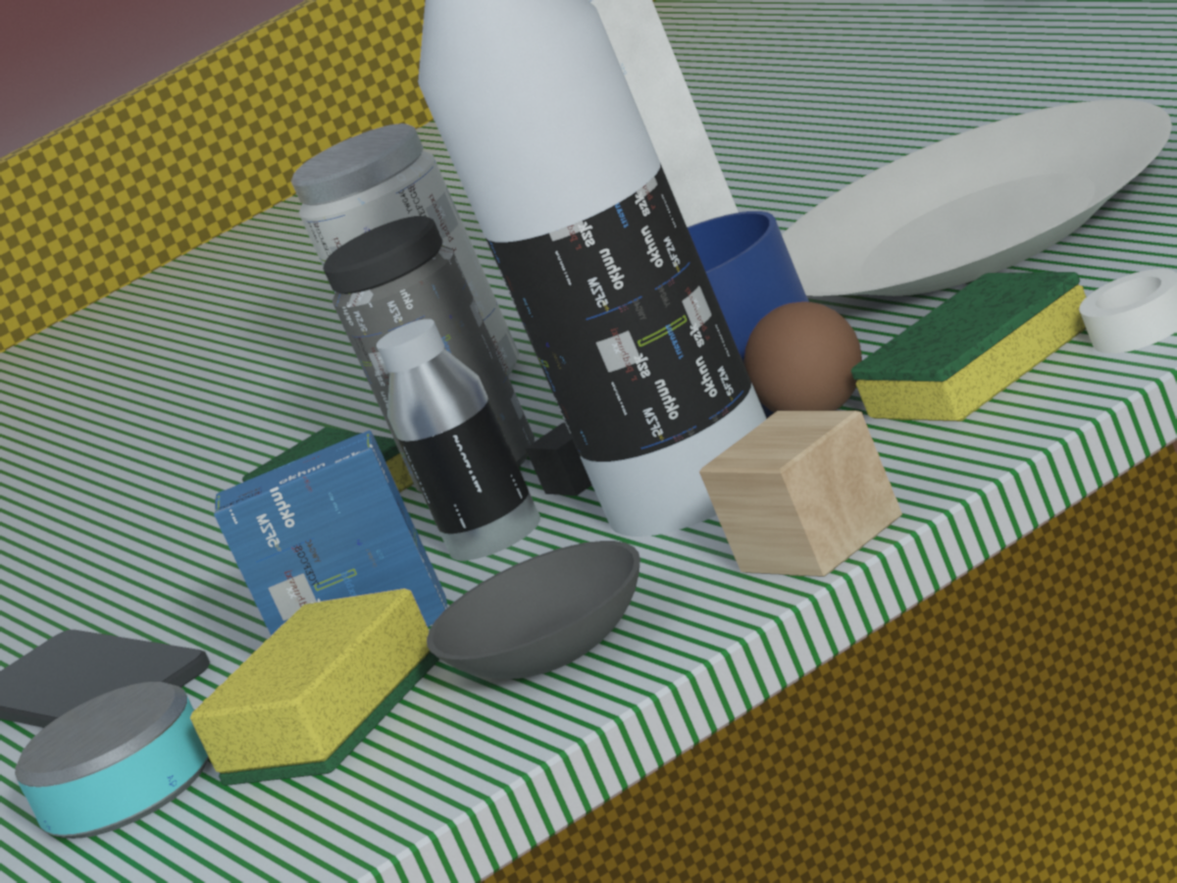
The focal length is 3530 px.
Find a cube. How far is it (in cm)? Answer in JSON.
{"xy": [800, 493], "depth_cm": 150.5}
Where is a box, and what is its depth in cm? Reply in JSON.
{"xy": [326, 534], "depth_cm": 163.1}
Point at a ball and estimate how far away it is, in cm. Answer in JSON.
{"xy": [802, 358], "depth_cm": 166.6}
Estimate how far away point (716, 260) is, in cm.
179.1
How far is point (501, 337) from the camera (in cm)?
194.8
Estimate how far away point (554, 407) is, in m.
1.875
